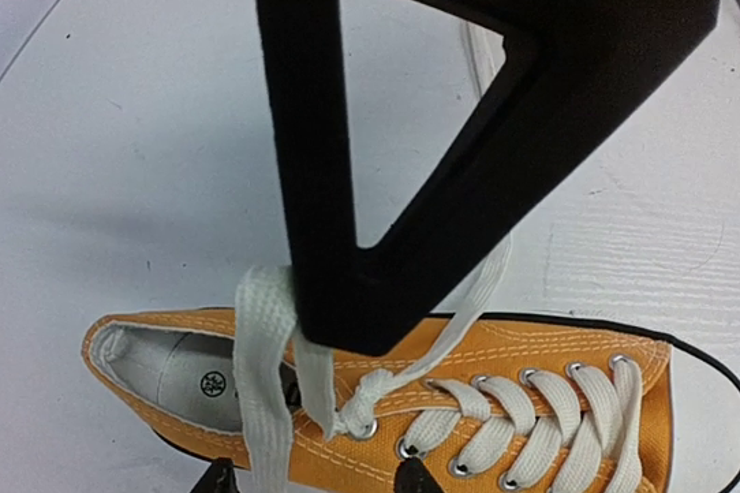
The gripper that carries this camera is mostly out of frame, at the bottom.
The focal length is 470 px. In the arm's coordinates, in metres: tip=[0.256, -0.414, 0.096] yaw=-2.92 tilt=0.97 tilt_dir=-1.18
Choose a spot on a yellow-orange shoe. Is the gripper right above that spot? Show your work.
Yellow-orange shoe: pixel (561, 428)
Where the gripper would land: (352, 473)
Offset right in the image ≈ 0.063 m
Offset up in the image ≈ 0.007 m
Image right, in the arm's axes = (cos(yaw), sin(yaw)) = (cos(-2.92), sin(-2.92)) = (-0.976, -0.220)
Image up, in the arm's axes = (-sin(yaw), cos(yaw)) = (0.220, -0.976)
Move = offset right · image right + offset up · image up = 0.063 · (-0.976, -0.220) + 0.007 · (0.220, -0.976) = (-0.060, -0.021) m
New position = tip + move = (0.256, -0.414) + (-0.060, -0.021) = (0.196, -0.435) m
Distance to move = √((-0.060)² + (-0.021)²) = 0.064 m
Lined up (within 0.02 m)? 0.064 ≥ 0.02, so no
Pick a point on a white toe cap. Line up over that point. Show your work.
White toe cap: pixel (710, 389)
Where the gripper would land: (352, 473)
Offset right in the image ≈ 0.125 m
Offset up in the image ≈ 0.010 m
Image right, in the arm's axes = (cos(yaw), sin(yaw)) = (cos(-2.92), sin(-2.92)) = (-0.976, -0.220)
Image up, in the arm's axes = (-sin(yaw), cos(yaw)) = (0.220, -0.976)
Move = offset right · image right + offset up · image up = 0.125 · (-0.976, -0.220) + 0.010 · (0.220, -0.976) = (-0.120, -0.037) m
New position = tip + move = (0.256, -0.414) + (-0.120, -0.037) = (0.136, -0.451) m
Distance to move = √((-0.120)² + (-0.037)²) = 0.126 m
Lined up to begin with (within 0.02 m)? 0.126 ≥ 0.02, so no
